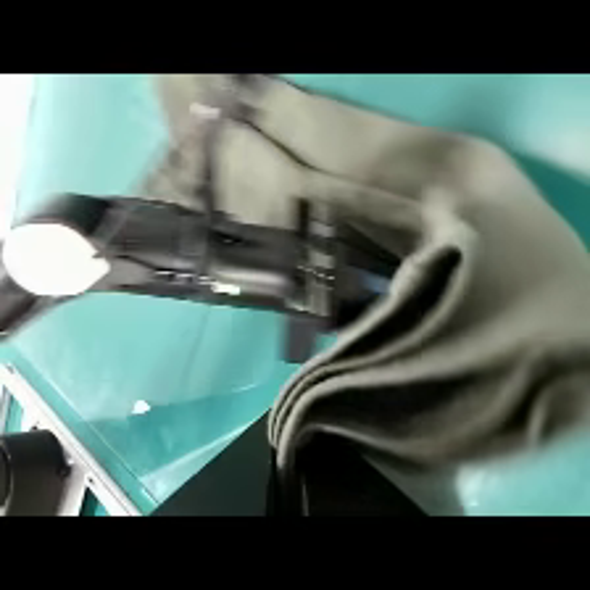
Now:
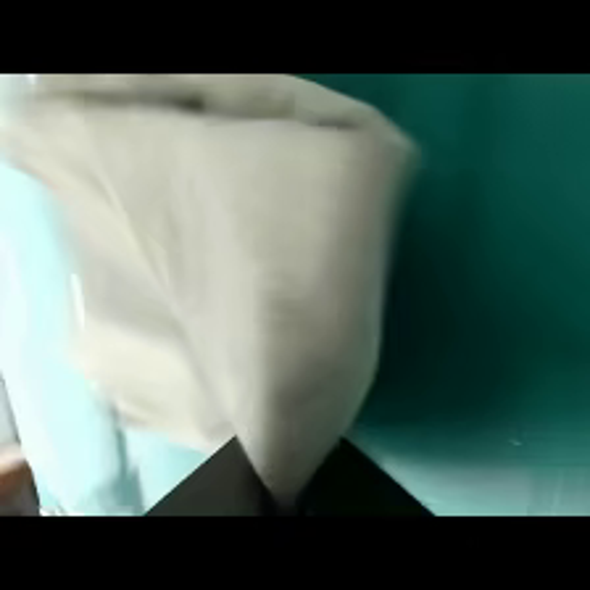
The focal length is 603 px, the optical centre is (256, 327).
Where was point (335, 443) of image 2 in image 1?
on the gripper
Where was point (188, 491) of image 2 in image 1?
on the gripper
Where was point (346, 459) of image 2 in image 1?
on the gripper
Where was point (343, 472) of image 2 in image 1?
on the gripper
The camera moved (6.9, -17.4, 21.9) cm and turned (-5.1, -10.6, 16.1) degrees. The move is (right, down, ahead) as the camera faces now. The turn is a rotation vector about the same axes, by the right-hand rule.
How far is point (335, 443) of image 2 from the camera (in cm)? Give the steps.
Match in image 1: it moves with the camera, so can't triangulate
Depth by eye ≈ 14.0 cm
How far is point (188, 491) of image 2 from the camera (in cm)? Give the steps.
Match in image 1: it moves with the camera, so can't triangulate
Depth by eye ≈ 11.6 cm
